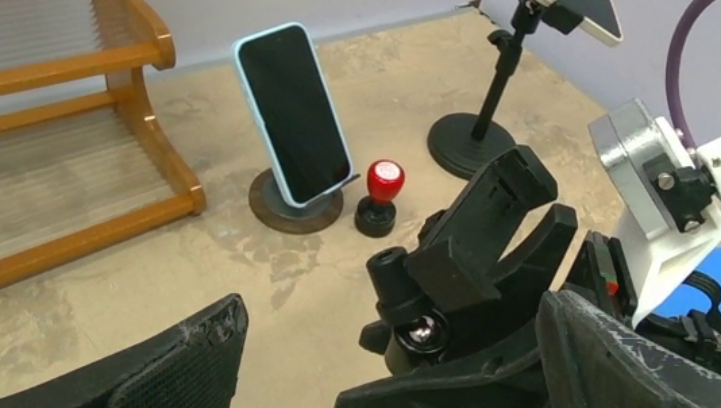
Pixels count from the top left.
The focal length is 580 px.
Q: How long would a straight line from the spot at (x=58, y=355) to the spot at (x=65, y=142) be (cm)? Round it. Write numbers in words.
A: twenty-four centimetres
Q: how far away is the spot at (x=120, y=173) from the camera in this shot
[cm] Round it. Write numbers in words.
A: fifty-nine centimetres
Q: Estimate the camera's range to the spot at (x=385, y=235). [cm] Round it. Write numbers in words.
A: fifty-eight centimetres
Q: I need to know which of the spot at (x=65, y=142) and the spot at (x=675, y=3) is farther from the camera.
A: the spot at (x=675, y=3)
